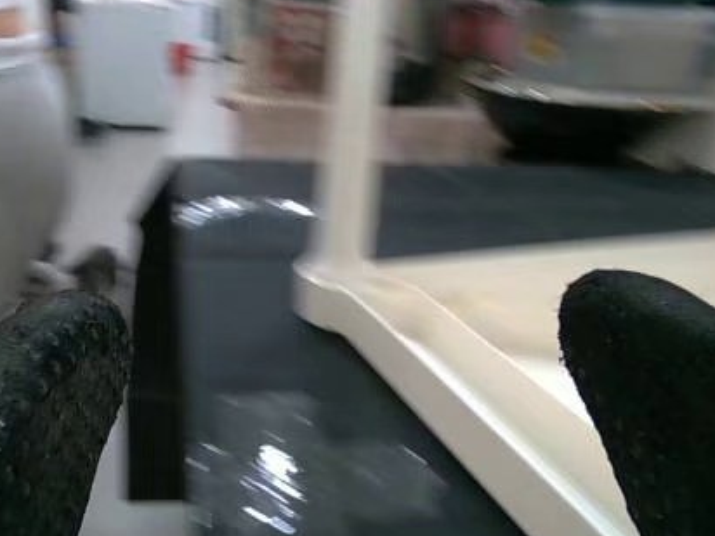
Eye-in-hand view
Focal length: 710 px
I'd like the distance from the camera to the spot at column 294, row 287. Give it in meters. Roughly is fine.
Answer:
Around 0.60 m.
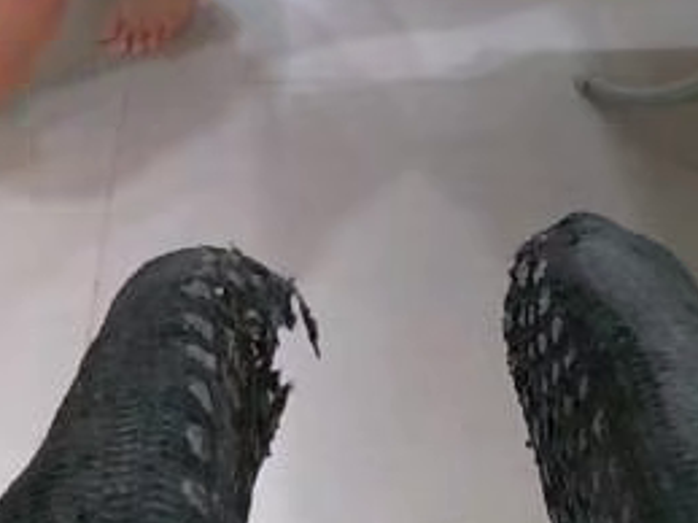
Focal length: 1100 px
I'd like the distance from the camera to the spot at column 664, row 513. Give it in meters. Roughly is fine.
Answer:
Around 0.06 m.
